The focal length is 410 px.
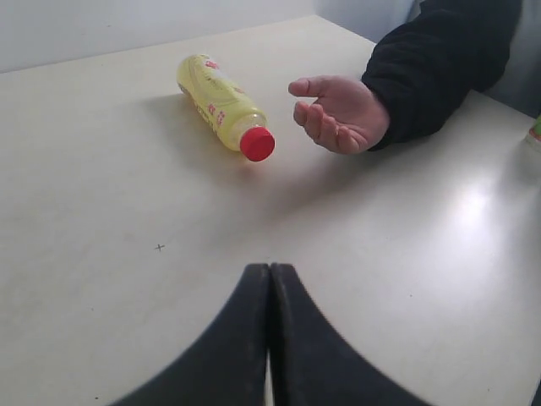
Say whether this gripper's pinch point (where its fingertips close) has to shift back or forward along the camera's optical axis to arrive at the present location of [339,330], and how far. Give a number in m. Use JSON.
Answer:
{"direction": "forward", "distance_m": 0.243}

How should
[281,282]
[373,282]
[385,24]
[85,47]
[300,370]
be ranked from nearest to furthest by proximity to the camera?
[300,370], [281,282], [373,282], [85,47], [385,24]

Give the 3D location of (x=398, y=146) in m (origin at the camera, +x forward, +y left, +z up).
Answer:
(0.614, -0.191, 0.055)

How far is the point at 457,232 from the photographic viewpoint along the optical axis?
0.49 meters

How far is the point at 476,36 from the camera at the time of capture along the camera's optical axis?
682mm

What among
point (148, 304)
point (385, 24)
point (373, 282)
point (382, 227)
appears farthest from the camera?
point (385, 24)

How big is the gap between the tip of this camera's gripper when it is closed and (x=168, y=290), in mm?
268

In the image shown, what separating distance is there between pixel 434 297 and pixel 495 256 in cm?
11.2

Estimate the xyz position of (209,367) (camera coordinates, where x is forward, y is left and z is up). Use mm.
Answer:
(68, 10, -30)

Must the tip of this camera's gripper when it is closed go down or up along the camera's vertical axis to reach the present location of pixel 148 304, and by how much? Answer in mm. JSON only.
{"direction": "down", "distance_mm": 69}

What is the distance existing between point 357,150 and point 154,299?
25.4cm

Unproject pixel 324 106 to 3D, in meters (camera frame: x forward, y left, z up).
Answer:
(0.473, -0.063, 0.088)

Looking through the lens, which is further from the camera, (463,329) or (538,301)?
(538,301)

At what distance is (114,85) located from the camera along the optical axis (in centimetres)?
61.8

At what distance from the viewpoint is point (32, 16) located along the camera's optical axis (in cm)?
58.2

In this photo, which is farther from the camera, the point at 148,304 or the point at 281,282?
the point at 148,304

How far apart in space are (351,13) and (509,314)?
3.027 ft

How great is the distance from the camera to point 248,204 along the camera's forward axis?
18.38 inches

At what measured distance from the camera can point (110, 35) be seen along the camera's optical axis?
681 mm

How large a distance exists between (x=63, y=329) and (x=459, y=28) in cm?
67.2

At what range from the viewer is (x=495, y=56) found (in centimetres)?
73.7

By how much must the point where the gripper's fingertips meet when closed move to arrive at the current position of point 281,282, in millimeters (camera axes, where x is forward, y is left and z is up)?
(-16, -2, 8)

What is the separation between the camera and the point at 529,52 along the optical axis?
756mm

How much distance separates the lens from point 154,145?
52.0 cm

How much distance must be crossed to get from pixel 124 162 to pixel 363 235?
0.28m

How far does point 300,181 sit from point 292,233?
9.1cm
